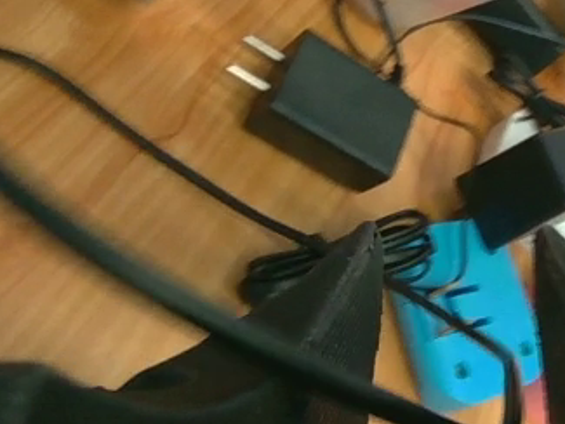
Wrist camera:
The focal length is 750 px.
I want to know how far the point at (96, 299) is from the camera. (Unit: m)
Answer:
The depth is 0.22 metres.
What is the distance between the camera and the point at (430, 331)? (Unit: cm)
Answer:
The camera is 26 centimetres from the point at (430, 331).
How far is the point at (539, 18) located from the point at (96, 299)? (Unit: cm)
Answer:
Around 24 centimetres, point to point.
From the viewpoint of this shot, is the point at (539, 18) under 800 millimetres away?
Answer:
Yes.
